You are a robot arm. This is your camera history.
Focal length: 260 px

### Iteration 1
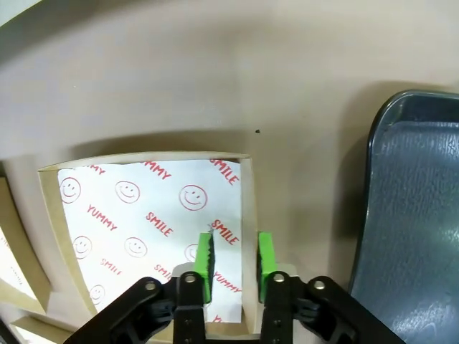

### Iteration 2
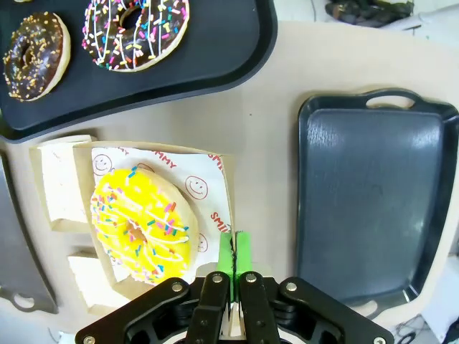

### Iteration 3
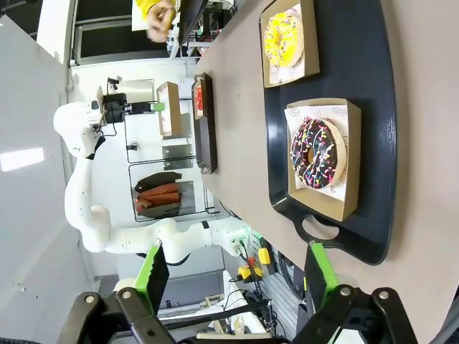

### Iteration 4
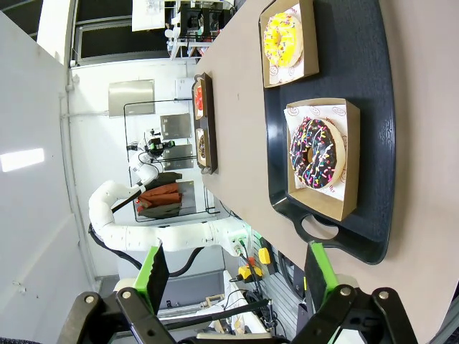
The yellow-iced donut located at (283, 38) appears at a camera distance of 357 millimeters.
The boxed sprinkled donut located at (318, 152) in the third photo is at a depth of 313 millimeters.
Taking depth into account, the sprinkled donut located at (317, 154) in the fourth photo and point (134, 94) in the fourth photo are 4235 millimeters apart.
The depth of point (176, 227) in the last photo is 1094 millimeters.
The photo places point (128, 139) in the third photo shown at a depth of 4013 millimeters.
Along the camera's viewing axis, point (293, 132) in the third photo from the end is 334 millimeters out.
